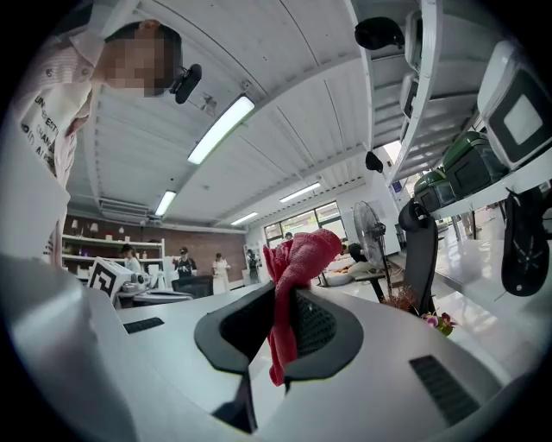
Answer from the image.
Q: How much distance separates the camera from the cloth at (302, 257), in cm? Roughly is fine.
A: ~10 cm
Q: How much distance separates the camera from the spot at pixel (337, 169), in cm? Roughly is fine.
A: ~335 cm
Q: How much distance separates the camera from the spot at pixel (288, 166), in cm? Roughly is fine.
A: ~287 cm
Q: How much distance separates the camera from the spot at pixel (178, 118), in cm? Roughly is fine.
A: ~121 cm
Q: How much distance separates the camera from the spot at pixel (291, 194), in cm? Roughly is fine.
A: ~345 cm
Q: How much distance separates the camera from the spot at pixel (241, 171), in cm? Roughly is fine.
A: ~268 cm
